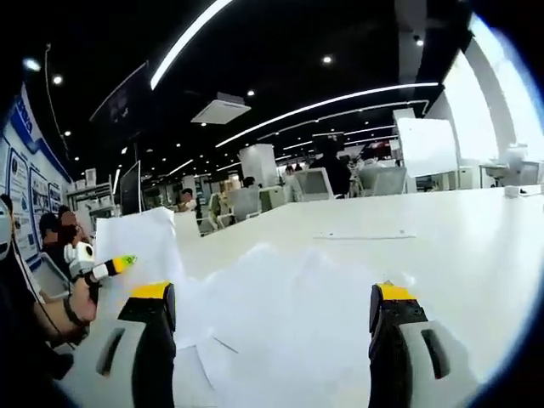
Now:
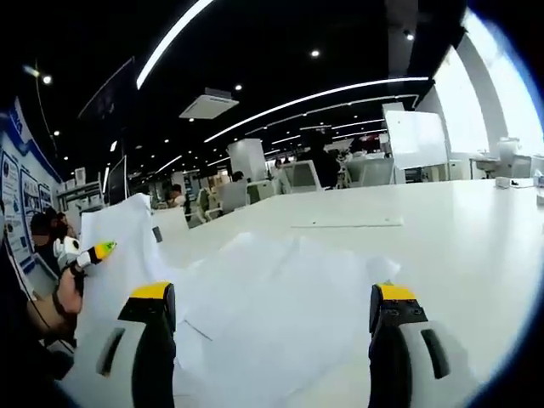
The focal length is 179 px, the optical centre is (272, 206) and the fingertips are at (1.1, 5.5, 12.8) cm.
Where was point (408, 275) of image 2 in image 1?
[421, 288]
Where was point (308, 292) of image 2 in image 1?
[327, 305]
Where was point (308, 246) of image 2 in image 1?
[325, 258]
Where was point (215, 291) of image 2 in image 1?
[236, 305]
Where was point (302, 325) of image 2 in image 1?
[323, 337]
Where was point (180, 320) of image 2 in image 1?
[206, 333]
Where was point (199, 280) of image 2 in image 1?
[217, 291]
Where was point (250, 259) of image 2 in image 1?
[268, 272]
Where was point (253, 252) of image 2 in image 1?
[270, 264]
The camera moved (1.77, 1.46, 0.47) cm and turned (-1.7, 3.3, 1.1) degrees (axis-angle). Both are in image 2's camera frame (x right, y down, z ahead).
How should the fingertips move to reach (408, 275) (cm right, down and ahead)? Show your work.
In image 1: (421, 288)
Lens distortion: too large to triangulate
Estimated depth ≈ 17.6 cm
Right of the camera ≈ 18.3 cm
Down from the camera ≈ 9.4 cm
From the fingertips = (right, down, depth) - fingertips = (18.3, 9.4, 17.6) - (1.1, 5.5, 12.8) = (17.2, 3.9, 4.8) cm
Between the fingers? no
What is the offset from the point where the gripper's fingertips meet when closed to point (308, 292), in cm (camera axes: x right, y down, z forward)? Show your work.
In image 1: (327, 305)
Lens distortion: too large to triangulate
Estimated depth ≈ 21.4 cm
Right of the camera ≈ 4.7 cm
Down from the camera ≈ 11.4 cm
From the fingertips = (right, down, depth) - fingertips = (4.7, 11.4, 21.4) - (1.1, 5.5, 12.8) = (3.6, 5.9, 8.6) cm
Between the fingers? no
